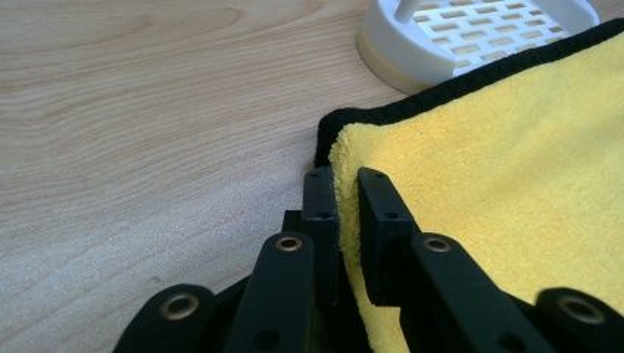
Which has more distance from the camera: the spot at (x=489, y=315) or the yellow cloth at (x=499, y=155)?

the yellow cloth at (x=499, y=155)

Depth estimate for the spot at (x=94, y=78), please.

12cm

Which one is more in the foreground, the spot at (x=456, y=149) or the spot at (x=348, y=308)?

the spot at (x=348, y=308)

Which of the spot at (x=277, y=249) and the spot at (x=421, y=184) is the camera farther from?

the spot at (x=421, y=184)

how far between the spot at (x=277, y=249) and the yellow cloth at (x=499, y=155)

11cm

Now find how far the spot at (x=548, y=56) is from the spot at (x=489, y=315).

19cm

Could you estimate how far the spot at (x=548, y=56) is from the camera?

18cm

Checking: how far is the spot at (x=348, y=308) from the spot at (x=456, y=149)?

8cm

